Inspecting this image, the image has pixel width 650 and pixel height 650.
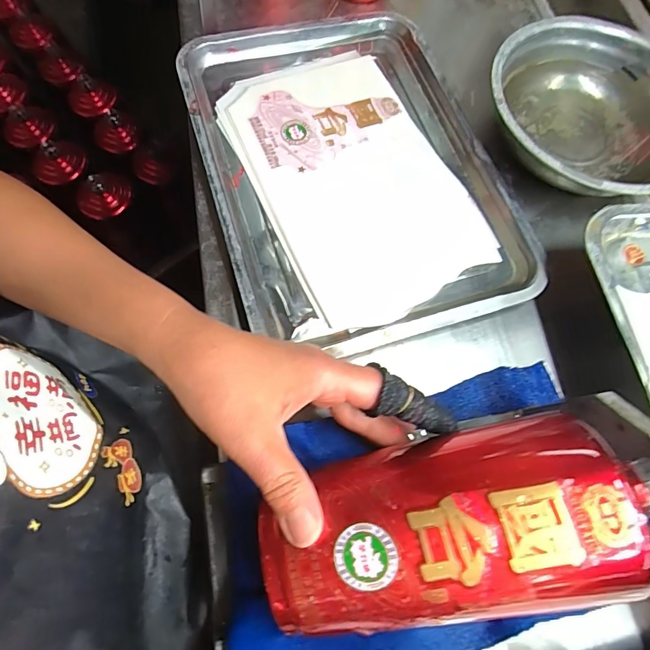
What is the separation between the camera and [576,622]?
1.020 ft

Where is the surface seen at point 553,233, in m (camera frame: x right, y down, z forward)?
(0.212, -0.086, 0.396)

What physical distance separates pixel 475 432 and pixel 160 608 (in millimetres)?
246

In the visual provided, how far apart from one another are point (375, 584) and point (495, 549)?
0.054 m

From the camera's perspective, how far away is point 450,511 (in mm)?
189

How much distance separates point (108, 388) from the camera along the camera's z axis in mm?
331

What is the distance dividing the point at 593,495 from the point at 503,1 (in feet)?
1.868

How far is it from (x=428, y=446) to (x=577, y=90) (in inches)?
16.57

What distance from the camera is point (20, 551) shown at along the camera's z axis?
0.184 metres

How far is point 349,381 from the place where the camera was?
8.47 inches

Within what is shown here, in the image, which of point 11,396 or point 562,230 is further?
point 562,230

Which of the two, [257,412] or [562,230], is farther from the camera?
[562,230]

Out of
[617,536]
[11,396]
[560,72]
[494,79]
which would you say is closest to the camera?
[617,536]

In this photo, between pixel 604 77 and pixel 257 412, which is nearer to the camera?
pixel 257 412

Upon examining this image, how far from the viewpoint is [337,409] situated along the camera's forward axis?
23.8 centimetres

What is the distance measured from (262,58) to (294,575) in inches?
18.01

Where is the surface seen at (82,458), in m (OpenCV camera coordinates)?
(-0.141, 0.078, 0.237)

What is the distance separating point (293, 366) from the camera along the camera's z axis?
21.0 centimetres

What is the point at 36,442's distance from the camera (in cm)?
21.3

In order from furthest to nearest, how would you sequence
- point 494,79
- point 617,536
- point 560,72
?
point 560,72
point 494,79
point 617,536

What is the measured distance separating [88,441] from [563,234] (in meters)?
0.424

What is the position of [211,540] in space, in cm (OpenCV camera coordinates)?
(-7.3, 13.8, 26.9)

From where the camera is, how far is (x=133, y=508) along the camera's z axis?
0.851ft
